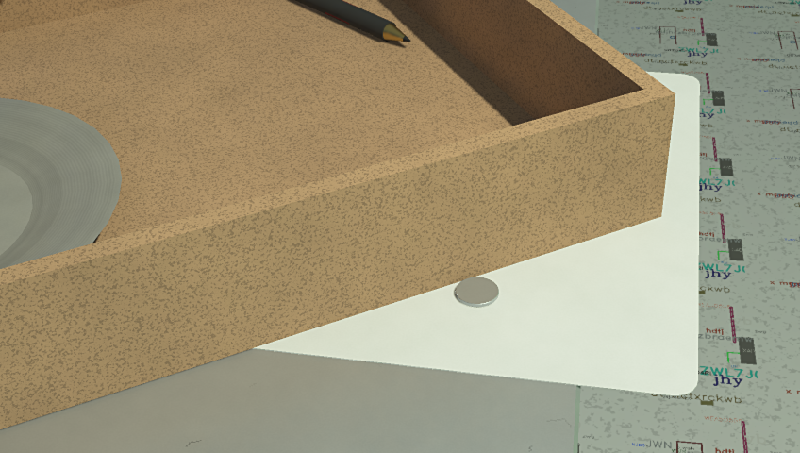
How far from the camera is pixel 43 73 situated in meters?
0.800

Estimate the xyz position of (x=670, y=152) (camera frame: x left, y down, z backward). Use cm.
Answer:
(-15.6, -4.3, -70.5)

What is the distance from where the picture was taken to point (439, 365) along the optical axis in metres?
0.564

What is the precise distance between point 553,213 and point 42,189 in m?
0.281

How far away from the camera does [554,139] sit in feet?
1.939

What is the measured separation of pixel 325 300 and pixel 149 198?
149mm

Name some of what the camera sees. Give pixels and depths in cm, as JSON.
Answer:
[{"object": "coin", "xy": [476, 292], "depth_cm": 60.4}]

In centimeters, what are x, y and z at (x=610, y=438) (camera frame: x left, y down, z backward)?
(-26.5, 26.7, -154.3)

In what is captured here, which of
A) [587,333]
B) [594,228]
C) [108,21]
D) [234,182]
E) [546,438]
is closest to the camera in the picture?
[546,438]

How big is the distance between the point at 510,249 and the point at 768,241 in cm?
134.6

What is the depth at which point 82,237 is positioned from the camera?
24.62 inches

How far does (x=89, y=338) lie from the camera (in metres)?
0.534

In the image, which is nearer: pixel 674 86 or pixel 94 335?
pixel 94 335

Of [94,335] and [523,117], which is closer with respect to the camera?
[94,335]

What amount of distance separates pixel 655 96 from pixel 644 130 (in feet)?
0.059

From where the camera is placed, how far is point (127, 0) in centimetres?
87.7

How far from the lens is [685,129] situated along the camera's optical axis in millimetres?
725

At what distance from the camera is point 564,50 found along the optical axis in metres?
0.678
